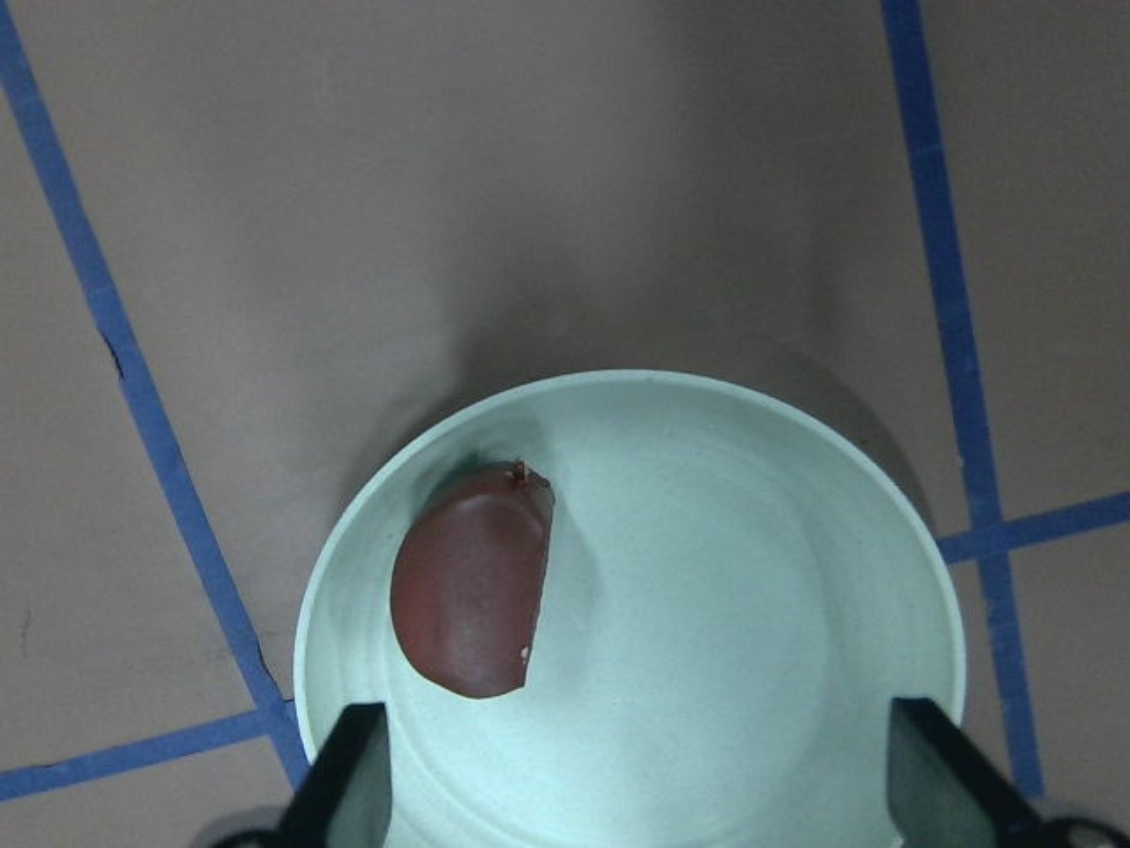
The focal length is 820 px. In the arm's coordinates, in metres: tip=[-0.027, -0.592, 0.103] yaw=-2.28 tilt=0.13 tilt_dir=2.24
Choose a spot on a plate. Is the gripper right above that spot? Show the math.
Plate: at (747, 592)
Spot straight below the gripper: (617, 540)
Gap right in the picture ≈ 0.042 m
Gap up in the picture ≈ -0.018 m
Picture right, in the arm's axes = (cos(yaw), sin(yaw)) = (cos(-2.28), sin(-2.28)) = (-0.651, -0.759)
Picture up, in the arm's axes = (-sin(yaw), cos(yaw)) = (0.759, -0.651)
Move = gap right × picture right + gap up × picture up = 0.042 × (-0.651, -0.759) + (-0.018) × (0.759, -0.651) = (-0.041, -0.020) m
Target = tip + move = (-0.027, -0.592) + (-0.041, -0.020) = (-0.068, -0.612) m
Length of the move = √((-0.041)² + (-0.020)²) = 0.046 m
Lined up (within 0.02 m)? 0.046 ≥ 0.02, so no
